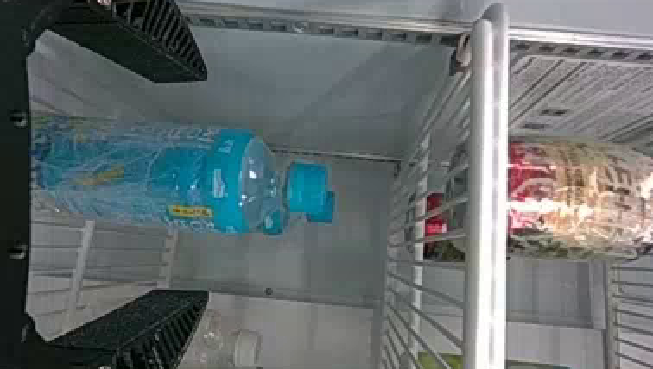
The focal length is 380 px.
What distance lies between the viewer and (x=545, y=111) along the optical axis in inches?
11.55

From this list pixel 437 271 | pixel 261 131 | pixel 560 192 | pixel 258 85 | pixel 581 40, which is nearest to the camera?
pixel 560 192

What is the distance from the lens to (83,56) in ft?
0.944

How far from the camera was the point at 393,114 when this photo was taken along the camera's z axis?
337 mm

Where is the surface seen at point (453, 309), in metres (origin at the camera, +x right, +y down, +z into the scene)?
(0.166, 0.163, 0.481)

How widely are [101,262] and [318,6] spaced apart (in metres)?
0.317

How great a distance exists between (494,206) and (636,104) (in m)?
0.213

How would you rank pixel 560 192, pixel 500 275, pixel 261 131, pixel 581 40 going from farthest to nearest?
pixel 261 131 → pixel 581 40 → pixel 560 192 → pixel 500 275

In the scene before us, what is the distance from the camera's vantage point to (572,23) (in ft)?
0.616

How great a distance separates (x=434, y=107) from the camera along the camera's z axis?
0.925ft

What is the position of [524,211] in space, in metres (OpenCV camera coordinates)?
(0.093, 0.013, 0.171)

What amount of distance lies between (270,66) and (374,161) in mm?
253

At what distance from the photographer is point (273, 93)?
322mm

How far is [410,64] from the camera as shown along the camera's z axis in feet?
0.805

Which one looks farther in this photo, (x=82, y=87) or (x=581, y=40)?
(x=82, y=87)

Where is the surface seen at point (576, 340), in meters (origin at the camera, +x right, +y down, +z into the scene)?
(0.309, 0.194, 0.447)

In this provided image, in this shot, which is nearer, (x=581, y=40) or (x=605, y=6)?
(x=605, y=6)

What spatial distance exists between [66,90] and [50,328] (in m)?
0.186

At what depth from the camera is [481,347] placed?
13.4cm

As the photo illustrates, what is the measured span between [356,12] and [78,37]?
13.2 centimetres

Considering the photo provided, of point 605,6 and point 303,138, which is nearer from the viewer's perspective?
point 605,6

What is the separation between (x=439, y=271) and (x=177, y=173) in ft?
1.263

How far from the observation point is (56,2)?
9.6 cm
